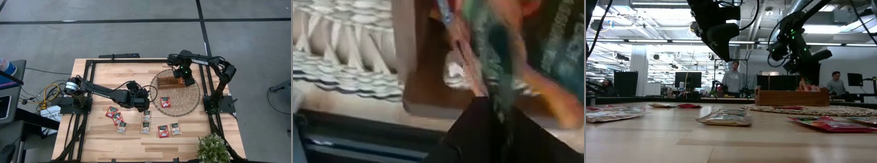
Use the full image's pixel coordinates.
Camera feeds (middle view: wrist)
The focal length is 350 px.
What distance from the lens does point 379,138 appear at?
0.259 metres

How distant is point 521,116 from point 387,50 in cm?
12.8

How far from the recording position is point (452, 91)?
0.457 ft

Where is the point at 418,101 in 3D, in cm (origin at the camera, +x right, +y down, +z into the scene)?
(-0.7, 0.8, 13.8)

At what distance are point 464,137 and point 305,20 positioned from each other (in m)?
0.151

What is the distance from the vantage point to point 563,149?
7.1cm

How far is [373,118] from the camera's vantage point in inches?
10.20

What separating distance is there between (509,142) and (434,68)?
7.0 centimetres

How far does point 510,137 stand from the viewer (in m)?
0.079

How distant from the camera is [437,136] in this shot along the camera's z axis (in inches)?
10.13

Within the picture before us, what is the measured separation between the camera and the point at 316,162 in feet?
0.924

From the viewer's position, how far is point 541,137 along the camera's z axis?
3.03 inches

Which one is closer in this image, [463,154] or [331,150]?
[463,154]

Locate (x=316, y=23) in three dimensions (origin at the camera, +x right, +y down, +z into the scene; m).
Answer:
(-0.068, -0.033, 0.197)

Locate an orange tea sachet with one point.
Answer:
(480, 14)

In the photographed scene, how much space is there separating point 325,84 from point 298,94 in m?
0.027
